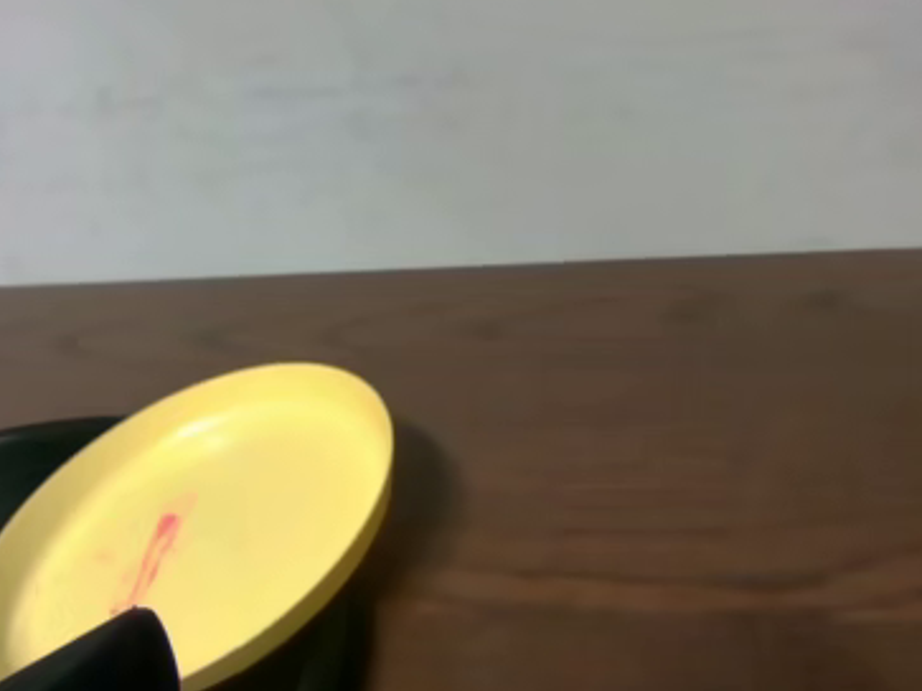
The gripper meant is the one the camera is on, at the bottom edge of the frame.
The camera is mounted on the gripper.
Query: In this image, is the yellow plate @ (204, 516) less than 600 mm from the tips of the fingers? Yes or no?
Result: yes
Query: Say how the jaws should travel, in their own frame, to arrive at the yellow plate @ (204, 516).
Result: left 161 mm, then down 147 mm, then forward 237 mm
